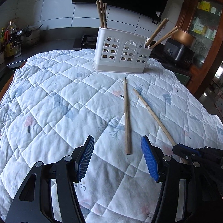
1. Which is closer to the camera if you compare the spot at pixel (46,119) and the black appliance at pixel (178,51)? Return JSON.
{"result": "spot at pixel (46,119)"}
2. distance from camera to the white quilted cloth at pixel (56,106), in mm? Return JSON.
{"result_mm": 197}
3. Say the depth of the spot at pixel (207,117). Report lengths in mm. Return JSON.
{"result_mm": 278}
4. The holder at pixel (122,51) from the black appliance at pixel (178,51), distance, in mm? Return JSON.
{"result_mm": 797}
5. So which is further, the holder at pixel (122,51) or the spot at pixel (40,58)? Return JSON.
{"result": "spot at pixel (40,58)"}
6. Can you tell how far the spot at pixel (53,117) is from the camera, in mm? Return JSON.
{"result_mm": 179}
